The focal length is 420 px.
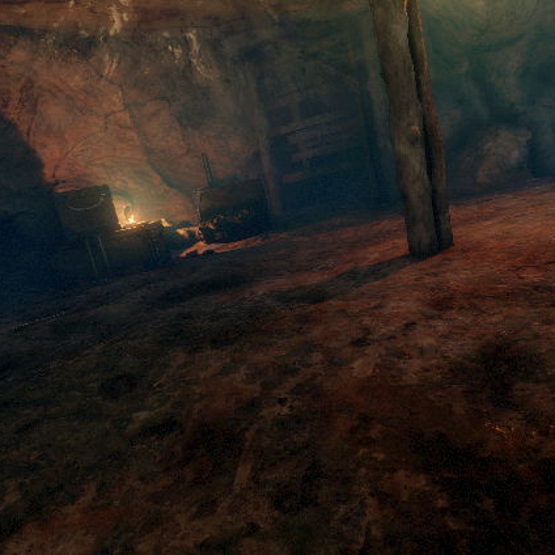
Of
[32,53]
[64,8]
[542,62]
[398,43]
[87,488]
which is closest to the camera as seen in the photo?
[87,488]

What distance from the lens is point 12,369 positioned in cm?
418

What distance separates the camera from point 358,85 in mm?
9605

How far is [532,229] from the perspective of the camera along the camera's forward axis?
4.62 metres

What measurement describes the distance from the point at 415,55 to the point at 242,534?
4614 millimetres

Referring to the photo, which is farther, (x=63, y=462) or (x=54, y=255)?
(x=54, y=255)

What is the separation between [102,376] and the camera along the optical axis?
300 cm

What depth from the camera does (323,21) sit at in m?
9.70

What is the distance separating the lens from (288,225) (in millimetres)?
9547

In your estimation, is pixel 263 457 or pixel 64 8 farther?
pixel 64 8

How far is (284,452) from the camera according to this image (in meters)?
1.88

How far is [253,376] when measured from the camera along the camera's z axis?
2.58 m

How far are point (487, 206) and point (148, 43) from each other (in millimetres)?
9107

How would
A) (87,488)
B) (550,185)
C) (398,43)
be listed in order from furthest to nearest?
1. (550,185)
2. (398,43)
3. (87,488)

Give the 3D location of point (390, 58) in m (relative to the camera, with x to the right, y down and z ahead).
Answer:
(1.21, -2.33, 4.21)

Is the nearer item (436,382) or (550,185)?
(436,382)

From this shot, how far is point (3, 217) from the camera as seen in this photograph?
939 cm

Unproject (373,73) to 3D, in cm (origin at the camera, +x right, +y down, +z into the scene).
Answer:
(227, -478, 937)

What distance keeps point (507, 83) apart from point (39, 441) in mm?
11621

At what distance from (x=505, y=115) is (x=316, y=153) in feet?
15.9

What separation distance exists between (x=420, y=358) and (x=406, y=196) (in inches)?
104

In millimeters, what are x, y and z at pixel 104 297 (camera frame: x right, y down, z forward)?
(-2461, 266, 6236)

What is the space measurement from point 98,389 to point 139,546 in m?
1.38
